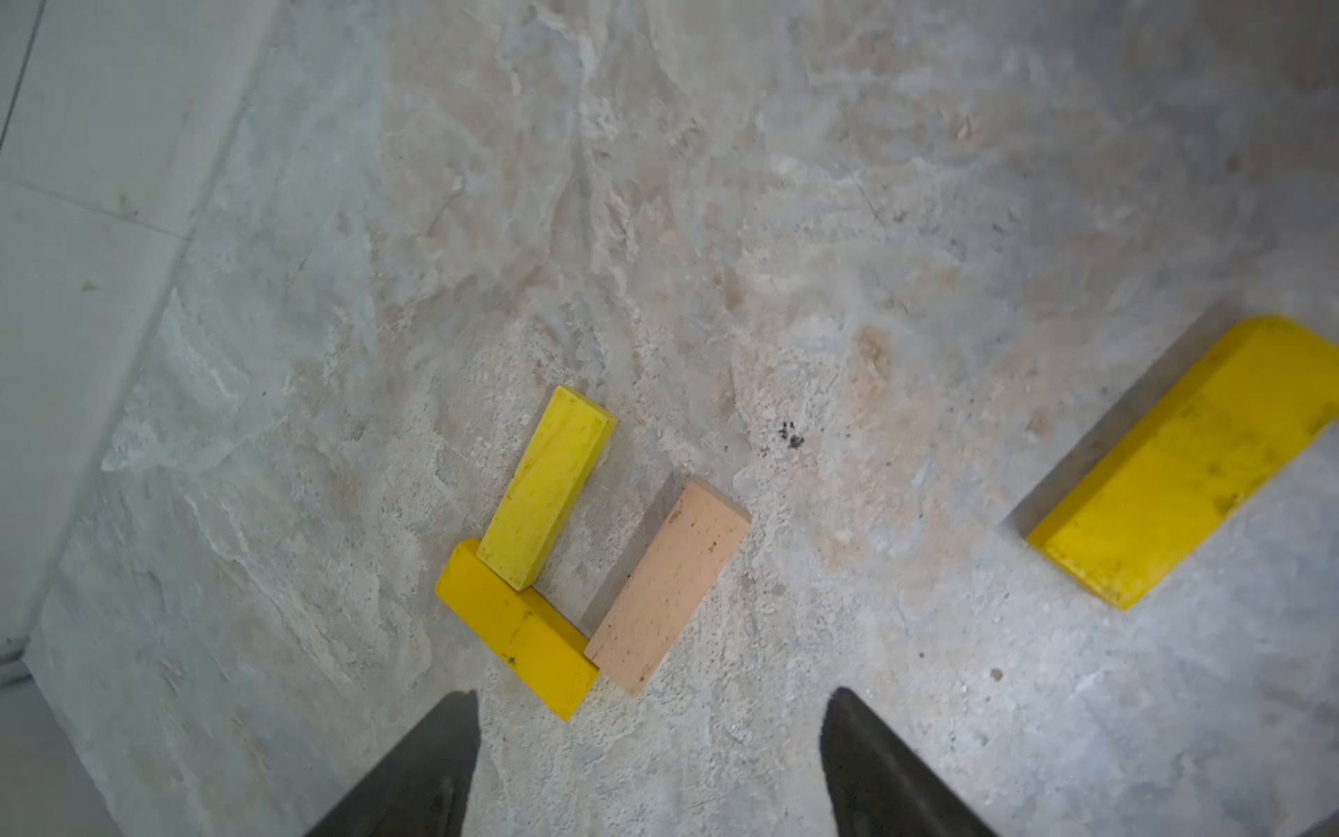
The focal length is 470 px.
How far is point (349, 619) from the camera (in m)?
0.263
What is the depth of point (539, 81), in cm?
21.7
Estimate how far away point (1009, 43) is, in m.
0.163
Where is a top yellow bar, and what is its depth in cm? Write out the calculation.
Position in the image: (574, 431)
Edge pixels: (499, 575), (589, 401)
Apparent size = sqrt((589 - 499)^2 + (575 - 401)^2) = 196 px
Real size: about 8.6 cm
Distance from the camera = focal length * real size / apparent size = 470 * 8.6 / 196 = 20.6 cm
